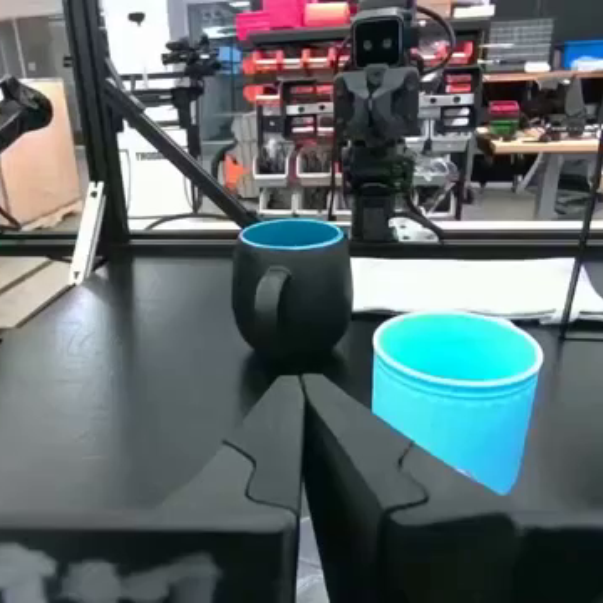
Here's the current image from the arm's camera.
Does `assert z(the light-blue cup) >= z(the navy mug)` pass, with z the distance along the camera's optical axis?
no
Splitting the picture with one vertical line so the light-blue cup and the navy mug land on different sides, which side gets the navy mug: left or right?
left
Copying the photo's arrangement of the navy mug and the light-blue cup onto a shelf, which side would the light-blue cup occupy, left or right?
right
